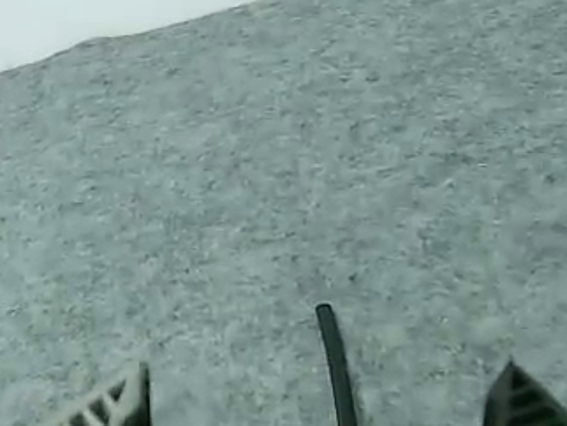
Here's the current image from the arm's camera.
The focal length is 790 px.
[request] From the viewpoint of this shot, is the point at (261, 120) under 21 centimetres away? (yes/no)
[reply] no
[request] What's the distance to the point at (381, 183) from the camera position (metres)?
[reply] about 0.310 metres
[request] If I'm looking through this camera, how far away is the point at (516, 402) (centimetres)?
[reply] about 11.3 centimetres
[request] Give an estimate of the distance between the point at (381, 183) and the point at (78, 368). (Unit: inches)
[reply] about 5.2 inches
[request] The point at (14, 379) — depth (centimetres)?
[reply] about 27.5 centimetres
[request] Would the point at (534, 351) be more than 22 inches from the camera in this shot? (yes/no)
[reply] no
